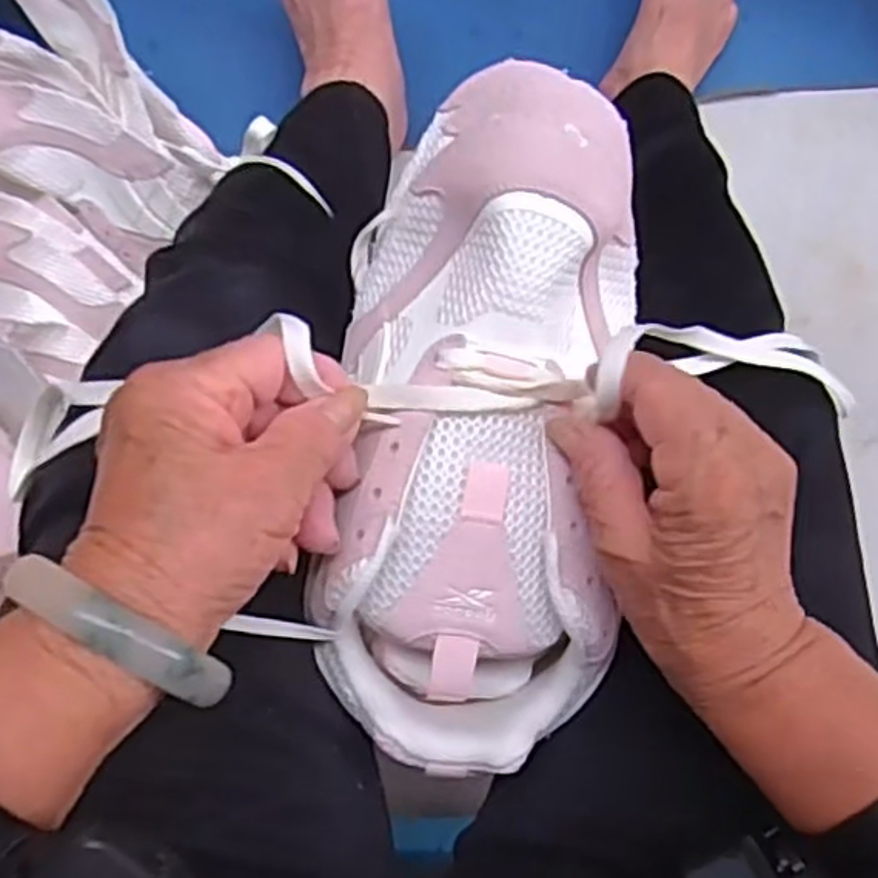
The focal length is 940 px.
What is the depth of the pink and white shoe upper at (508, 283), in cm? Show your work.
Edges: (491, 67), (450, 777)
Physical size ≈ 26.6 cm
Size in pixels = √((491 − 450)² + (777 − 67)²) = 711 px
Depth = focal length × physical size ÷ size in pixels = 940 × 26.6 ÷ 711 = 35.2 cm
